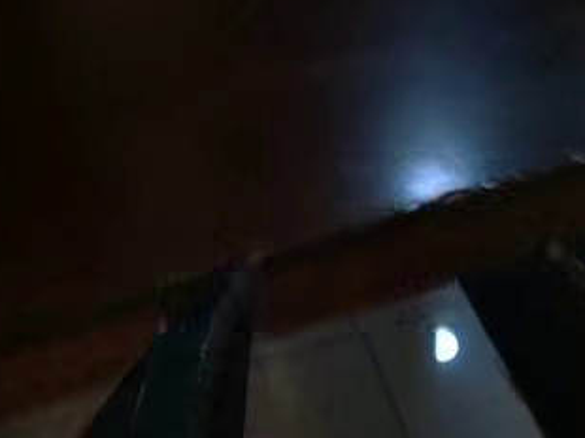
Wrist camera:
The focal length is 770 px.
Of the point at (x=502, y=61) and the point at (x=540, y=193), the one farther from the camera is the point at (x=502, y=61).
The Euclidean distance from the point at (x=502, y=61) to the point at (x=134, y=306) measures 19.4 centimetres.
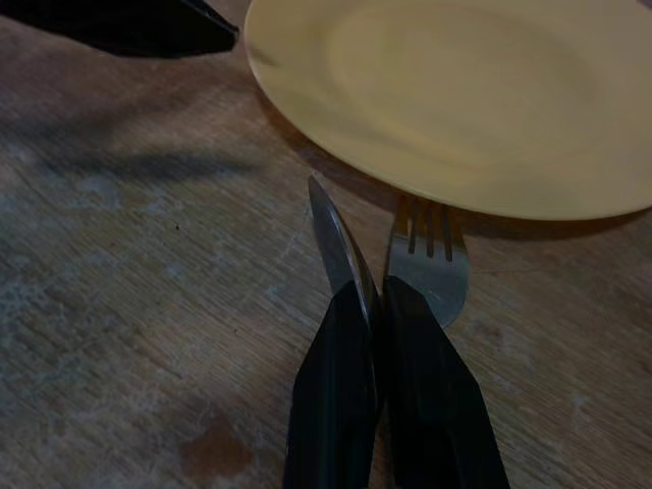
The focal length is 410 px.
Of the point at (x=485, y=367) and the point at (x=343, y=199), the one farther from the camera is the point at (x=343, y=199).
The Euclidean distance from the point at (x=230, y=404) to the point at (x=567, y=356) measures 9.3 centimetres.
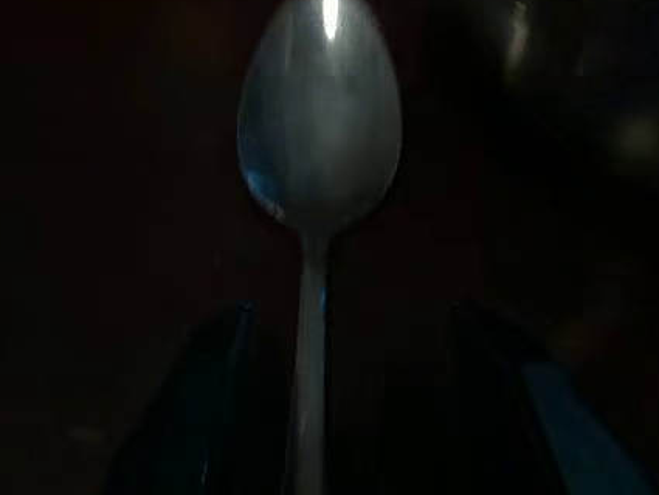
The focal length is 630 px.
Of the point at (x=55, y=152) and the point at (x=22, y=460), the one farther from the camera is the point at (x=55, y=152).
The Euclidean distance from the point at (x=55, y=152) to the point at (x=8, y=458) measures 6.5 centimetres.
